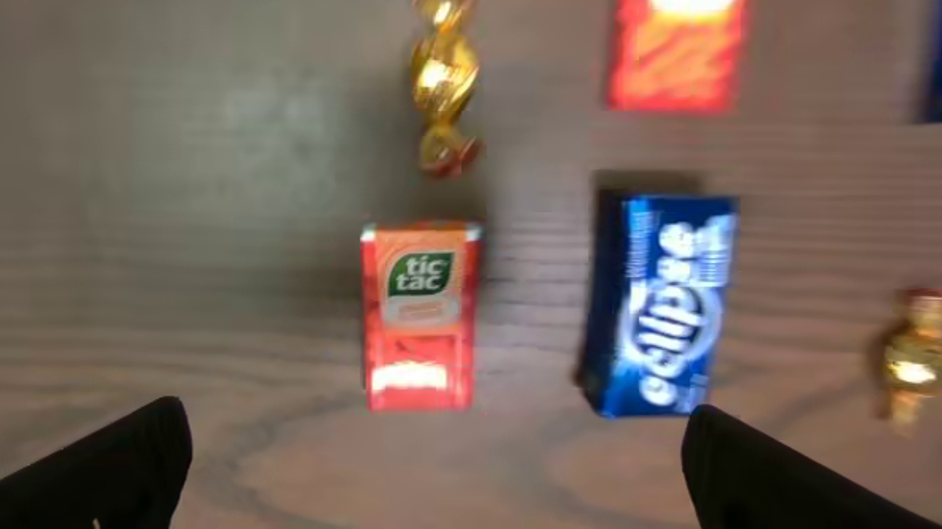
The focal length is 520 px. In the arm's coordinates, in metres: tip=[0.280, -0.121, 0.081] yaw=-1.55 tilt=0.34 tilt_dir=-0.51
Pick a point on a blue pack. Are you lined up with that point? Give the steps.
Blue pack: pixel (663, 235)
Where the gripper would land: (399, 310)
Gap right in the image ≈ 0.081 m
Gap up in the image ≈ 0.027 m
Image right, in the arm's axes = (cos(yaw), sin(yaw)) = (cos(-1.55), sin(-1.55)) = (0.021, -1.000)
Image up, in the arm's axes = (-sin(yaw), cos(yaw)) = (1.000, 0.021)
Move = gap right * image right + gap up * image up = 0.081 * (0.021, -1.000) + 0.027 * (1.000, 0.021) = (0.029, -0.080) m
Goal = tip + move = (0.280, -0.121) + (0.029, -0.080) = (0.309, -0.201) m
Length of the move = sqrt(0.029^2 + (-0.080)^2) = 0.085 m
Lined up (within 0.02 m)? 0.085 >= 0.02, so no
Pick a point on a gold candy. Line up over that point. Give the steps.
Gold candy: pixel (444, 60)
Where the gripper would land: (399, 310)
Gap right in the image ≈ 0.017 m
Gap up in the image ≈ 0.082 m
Image right, in the arm's axes = (cos(yaw), sin(yaw)) = (cos(-1.55), sin(-1.55)) = (0.021, -1.000)
Image up, in the arm's axes = (-sin(yaw), cos(yaw)) = (1.000, 0.021)
Move = gap right * image right + gap up * image up = 0.017 * (0.021, -1.000) + 0.082 * (1.000, 0.021) = (0.082, -0.015) m
Goal = tip + move = (0.280, -0.121) + (0.082, -0.015) = (0.362, -0.136) m
Length of the move = sqrt(0.082^2 + (-0.015)^2) = 0.083 m
Already lined up (within 0.02 m)? 0.083 >= 0.02, so no
